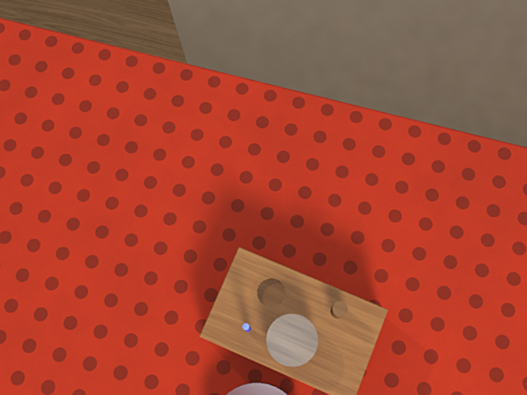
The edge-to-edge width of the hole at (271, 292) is 2 centimetres.
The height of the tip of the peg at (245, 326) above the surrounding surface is 3 centimetres.
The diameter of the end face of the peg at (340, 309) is 1 centimetre.
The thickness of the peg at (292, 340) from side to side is 3 centimetres.
